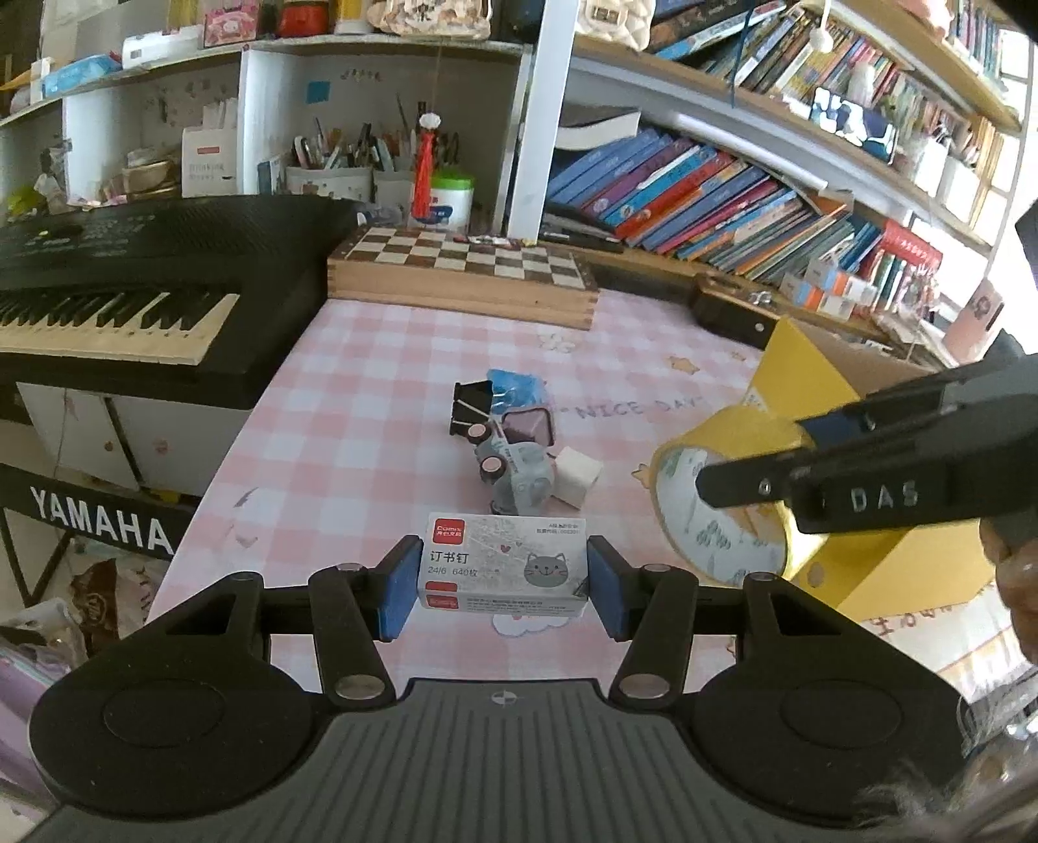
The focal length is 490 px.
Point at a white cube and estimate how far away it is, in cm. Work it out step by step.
Position in the image: (575, 480)
Opposite edges: (559, 500), (582, 453)
Apparent span = √((582 - 559)² + (500 - 453)²) = 52 px
Actual span ≈ 3.3 cm
Distance = focal length · actual span / apparent span = 490 · 3.3 / 52 = 31.1 cm
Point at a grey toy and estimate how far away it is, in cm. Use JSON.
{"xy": [519, 476], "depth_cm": 26.1}
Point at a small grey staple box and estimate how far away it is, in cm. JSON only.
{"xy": [503, 561], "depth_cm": 14.5}
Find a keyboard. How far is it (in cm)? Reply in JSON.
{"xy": [130, 273], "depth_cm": 42.0}
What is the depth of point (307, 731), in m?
0.049
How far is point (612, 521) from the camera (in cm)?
30.1
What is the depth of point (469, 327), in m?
0.471
